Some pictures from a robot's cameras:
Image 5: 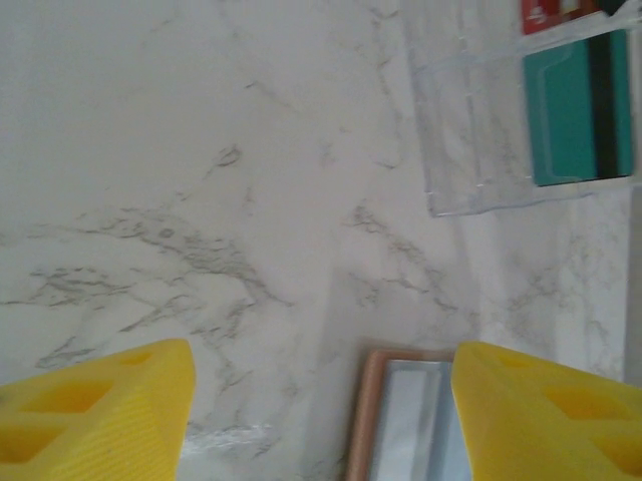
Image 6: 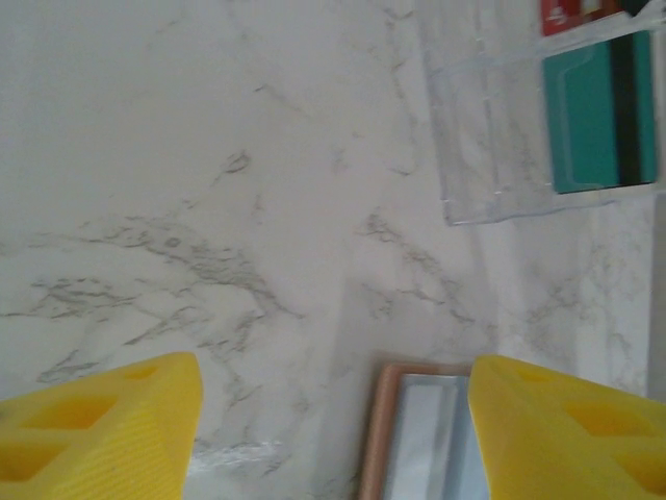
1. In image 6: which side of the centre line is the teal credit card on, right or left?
right
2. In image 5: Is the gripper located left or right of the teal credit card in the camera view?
left
